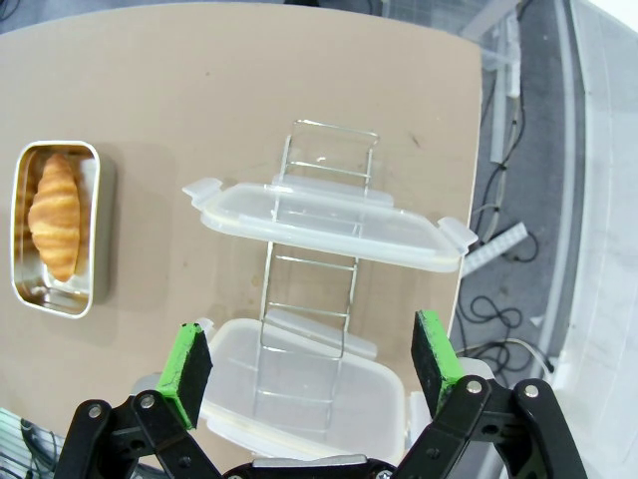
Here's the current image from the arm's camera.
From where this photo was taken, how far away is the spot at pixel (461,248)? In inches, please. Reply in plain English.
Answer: The depth of the spot at pixel (461,248) is 9.9in.
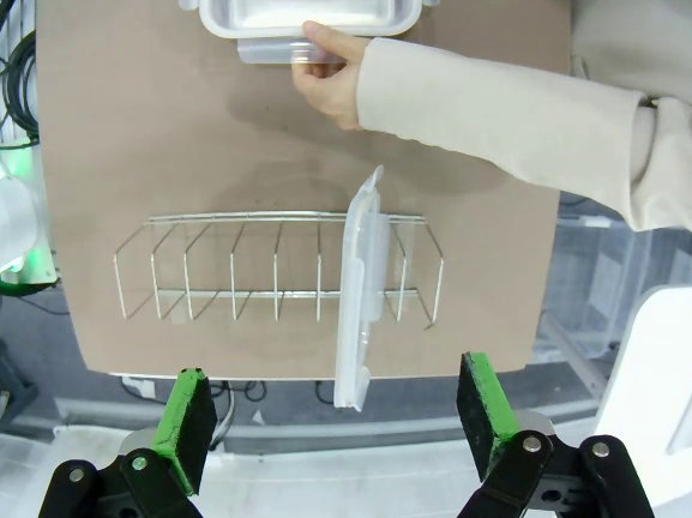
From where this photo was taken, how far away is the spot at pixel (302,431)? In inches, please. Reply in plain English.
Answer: The depth of the spot at pixel (302,431) is 66.6in.
